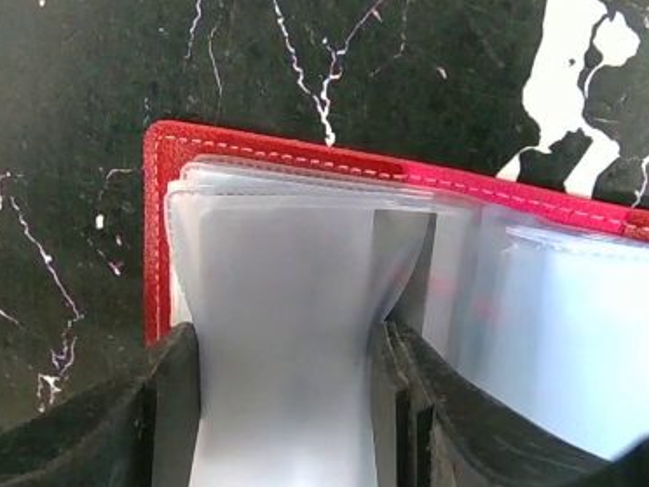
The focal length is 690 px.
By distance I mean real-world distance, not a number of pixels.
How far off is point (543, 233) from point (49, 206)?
0.399ft

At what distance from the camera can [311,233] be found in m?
0.14

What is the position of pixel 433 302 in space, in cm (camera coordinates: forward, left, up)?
(14.7, -2.3, -1.3)

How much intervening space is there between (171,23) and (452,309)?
85 mm

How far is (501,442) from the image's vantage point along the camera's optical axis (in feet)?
0.26

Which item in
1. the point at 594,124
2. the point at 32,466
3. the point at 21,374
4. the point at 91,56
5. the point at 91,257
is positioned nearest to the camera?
the point at 32,466

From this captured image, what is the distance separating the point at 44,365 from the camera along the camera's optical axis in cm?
20.0

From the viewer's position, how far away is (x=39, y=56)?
16.0 centimetres

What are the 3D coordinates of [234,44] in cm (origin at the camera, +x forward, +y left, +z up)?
(14.4, 1.9, 4.1)

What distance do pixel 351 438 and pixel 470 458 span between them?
0.09 meters

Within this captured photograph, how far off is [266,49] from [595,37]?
63 millimetres

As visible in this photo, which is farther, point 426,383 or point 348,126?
point 348,126

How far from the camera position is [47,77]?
0.531 feet

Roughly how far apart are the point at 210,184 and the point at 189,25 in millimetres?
34

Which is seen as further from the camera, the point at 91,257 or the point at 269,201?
the point at 91,257

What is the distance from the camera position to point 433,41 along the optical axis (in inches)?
5.14

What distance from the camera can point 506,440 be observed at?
81 millimetres

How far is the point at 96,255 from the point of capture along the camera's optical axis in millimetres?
178

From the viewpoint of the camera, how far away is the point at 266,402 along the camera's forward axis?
159mm

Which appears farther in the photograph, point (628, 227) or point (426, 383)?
point (628, 227)

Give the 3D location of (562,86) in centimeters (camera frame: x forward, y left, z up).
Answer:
(12.6, -4.4, 2.9)

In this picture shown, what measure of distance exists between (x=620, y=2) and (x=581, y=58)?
11mm

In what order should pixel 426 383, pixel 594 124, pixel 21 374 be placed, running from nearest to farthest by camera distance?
pixel 426 383 < pixel 594 124 < pixel 21 374
